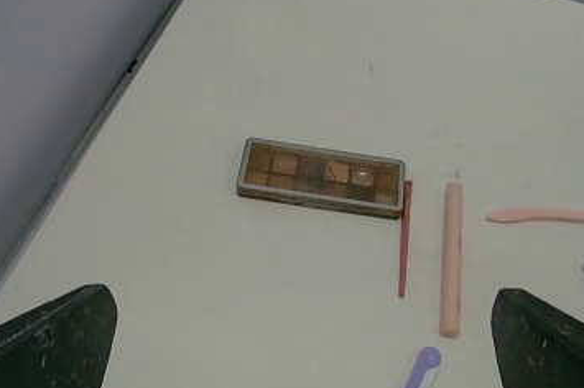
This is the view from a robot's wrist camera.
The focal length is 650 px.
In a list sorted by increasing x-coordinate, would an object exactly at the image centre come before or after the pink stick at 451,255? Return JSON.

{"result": "before"}

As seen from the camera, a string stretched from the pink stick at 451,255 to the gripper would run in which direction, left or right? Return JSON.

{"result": "left"}

